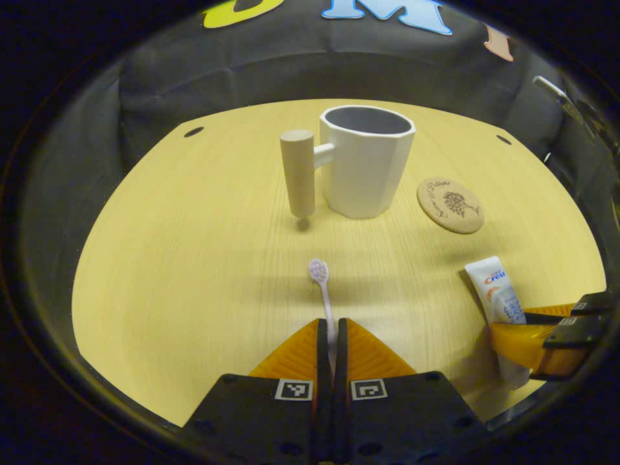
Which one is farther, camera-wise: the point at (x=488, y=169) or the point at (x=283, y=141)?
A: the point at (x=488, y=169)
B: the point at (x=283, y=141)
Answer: A
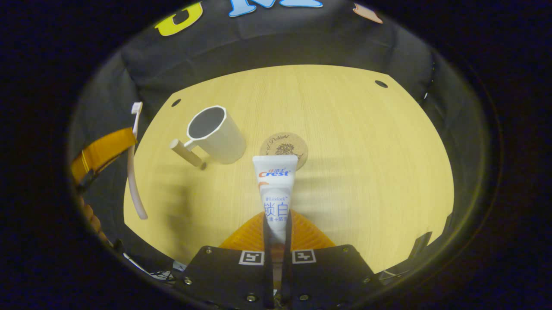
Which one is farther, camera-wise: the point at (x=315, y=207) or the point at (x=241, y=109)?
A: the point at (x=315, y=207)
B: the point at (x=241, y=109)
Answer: B
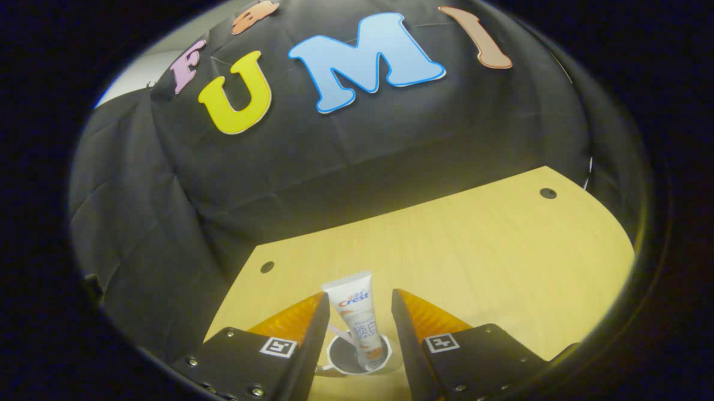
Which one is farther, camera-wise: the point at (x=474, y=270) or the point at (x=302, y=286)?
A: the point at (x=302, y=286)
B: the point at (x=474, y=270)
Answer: A
